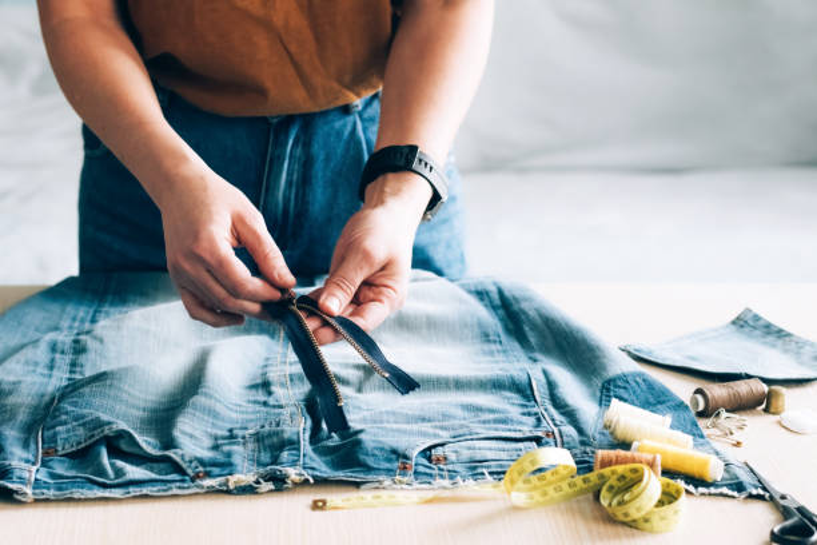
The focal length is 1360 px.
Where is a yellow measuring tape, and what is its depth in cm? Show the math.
Location: (556, 488)
Endpoints: (313, 501), (681, 490)
Size in the image = sqrt((681 - 313)^2 + (501 - 490)^2) = 368 px
Physical size: about 24.9 cm
Distance = focal length * physical size / size in the image = 1360 * 24.9 / 368 = 92.0 cm
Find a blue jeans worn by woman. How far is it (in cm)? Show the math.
Location: (268, 178)
Endpoints: (82, 189), (458, 186)
Size in the image = sqrt((458 - 82)^2 + (189 - 186)^2) = 376 px
Physical size: about 33.8 cm
Distance = focal length * physical size / size in the image = 1360 * 33.8 / 376 = 122.3 cm
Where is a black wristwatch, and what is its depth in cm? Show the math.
Location: (407, 164)
Endpoints: (370, 156), (447, 189)
Size in the image = sqrt((447 - 370)^2 + (189 - 156)^2) = 84 px
Physical size: about 6.8 cm
Distance = focal length * physical size / size in the image = 1360 * 6.8 / 84 = 110.1 cm
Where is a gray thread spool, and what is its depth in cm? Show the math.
Location: (728, 397)
Endpoints: (689, 404), (766, 390)
Size in the image = sqrt((766 - 689)^2 + (404 - 390)^2) = 78 px
Physical size: about 5.9 cm
Distance = focal length * physical size / size in the image = 1360 * 5.9 / 78 = 102.9 cm
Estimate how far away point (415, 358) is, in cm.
106.1
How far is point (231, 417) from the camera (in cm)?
99.0
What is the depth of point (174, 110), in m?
1.213
